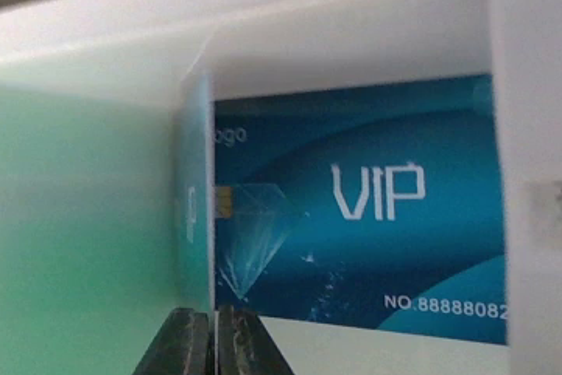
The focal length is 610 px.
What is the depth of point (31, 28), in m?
0.107
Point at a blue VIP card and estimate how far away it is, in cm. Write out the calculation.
Position in the image: (358, 201)
Edge pixels: (359, 88), (361, 327)
Size in the image = sqrt((361 - 359)^2 + (327 - 88)^2) = 239 px
True size ≈ 5.3 cm
Distance = focal length * true size / size in the image = 610 * 5.3 / 239 = 13.5 cm
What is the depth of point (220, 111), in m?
0.153
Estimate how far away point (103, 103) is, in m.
0.142
